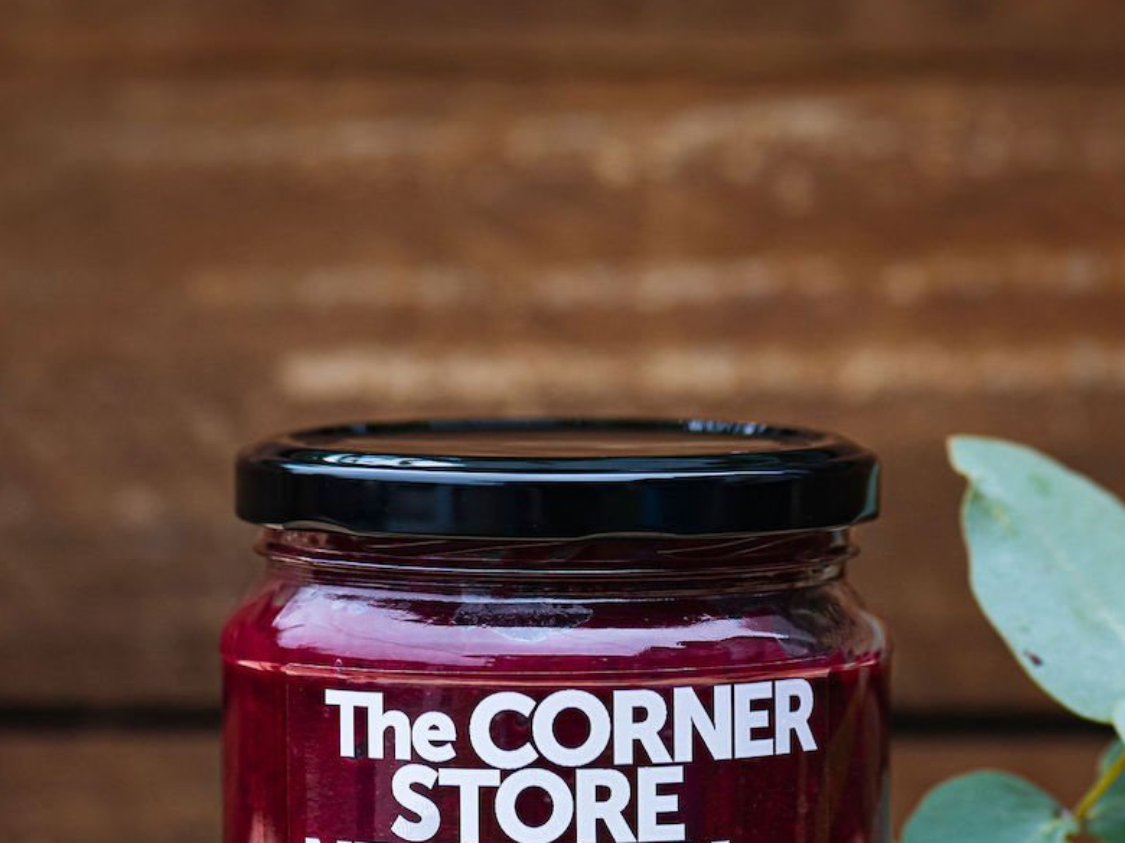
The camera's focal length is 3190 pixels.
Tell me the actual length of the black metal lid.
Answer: 3.2 inches
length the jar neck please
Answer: 3.0 inches
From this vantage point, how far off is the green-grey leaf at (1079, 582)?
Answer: 18.0 inches
